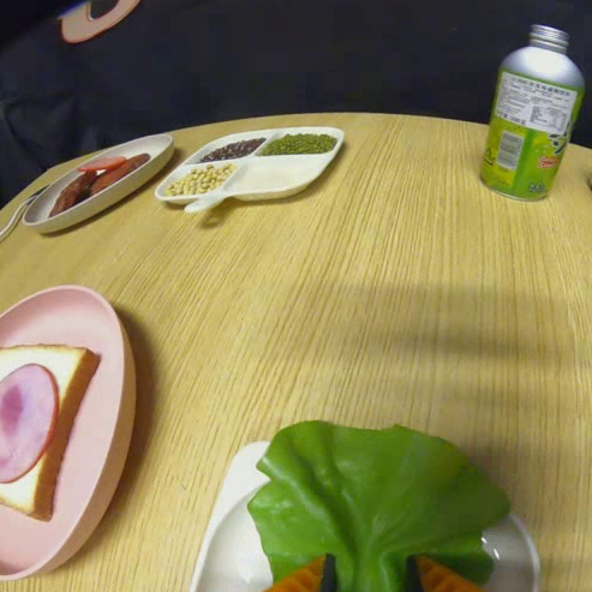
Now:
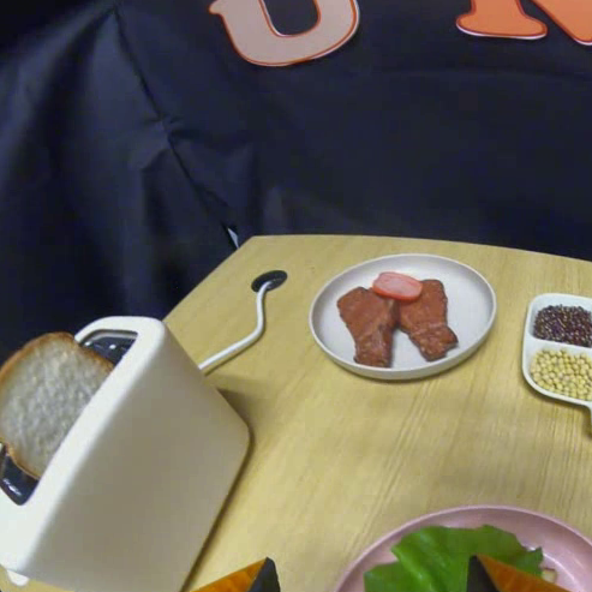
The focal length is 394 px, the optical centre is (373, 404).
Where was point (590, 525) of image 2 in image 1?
[162, 305]
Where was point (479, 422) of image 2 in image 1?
[109, 238]
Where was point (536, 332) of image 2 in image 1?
[196, 161]
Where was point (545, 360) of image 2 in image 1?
[187, 177]
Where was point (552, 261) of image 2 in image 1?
[275, 118]
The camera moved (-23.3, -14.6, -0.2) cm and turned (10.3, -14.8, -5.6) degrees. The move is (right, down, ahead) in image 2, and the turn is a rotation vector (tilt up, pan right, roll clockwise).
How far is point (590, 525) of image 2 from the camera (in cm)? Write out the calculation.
In image 1: (162, 305)
Lens distortion: too large to triangulate
Depth ≈ 25.8 cm
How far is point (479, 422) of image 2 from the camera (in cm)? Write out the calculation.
In image 1: (109, 238)
Lens distortion: too large to triangulate
Depth ≈ 33.4 cm
